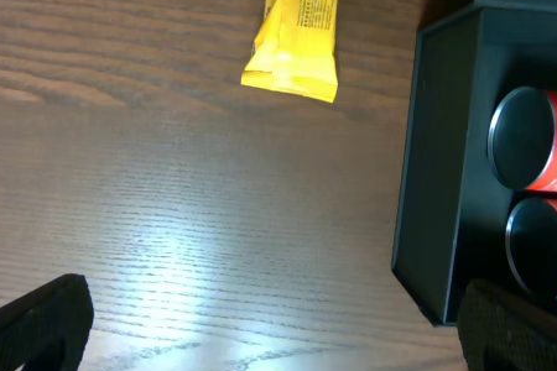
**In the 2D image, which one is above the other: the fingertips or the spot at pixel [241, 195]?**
The spot at pixel [241, 195] appears above the fingertips in the 2D image.

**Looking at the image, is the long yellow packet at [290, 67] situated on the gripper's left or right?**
For the long yellow packet at [290, 67], it's right.

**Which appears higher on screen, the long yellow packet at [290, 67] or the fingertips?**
In the frame, the long yellow packet at [290, 67] appears higher than the fingertips.

